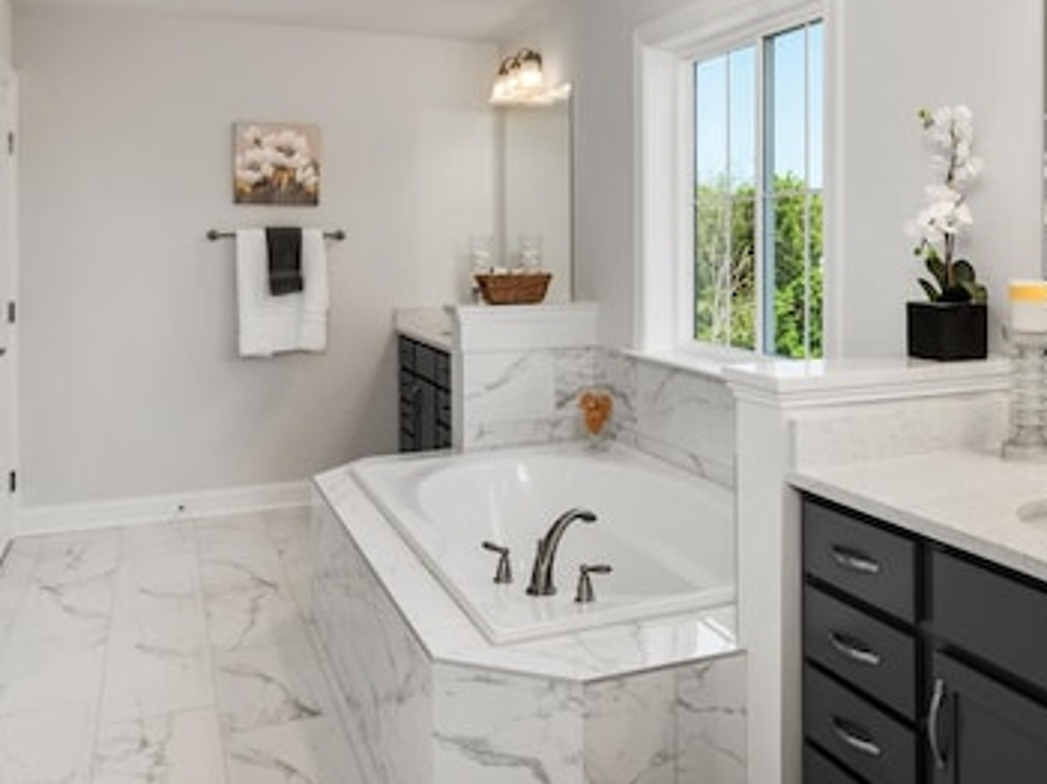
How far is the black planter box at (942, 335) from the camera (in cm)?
236.3
